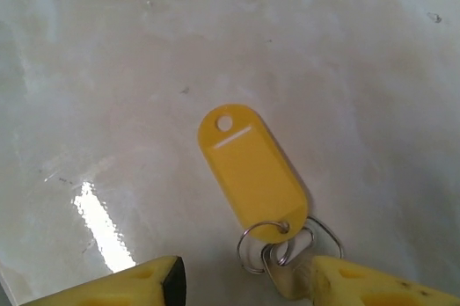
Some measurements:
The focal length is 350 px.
What distance is the key from the camera at? Reply in plain English. -> The key appears at a camera distance of 108 mm.
gripper aperture needed for the yellow tag? Reply in plain English. -> The physical width of the yellow tag comes out to 23 mm.
I need the length of the yellow tag. Reply in plain English. -> The longest measurement of the yellow tag is around 49 mm.
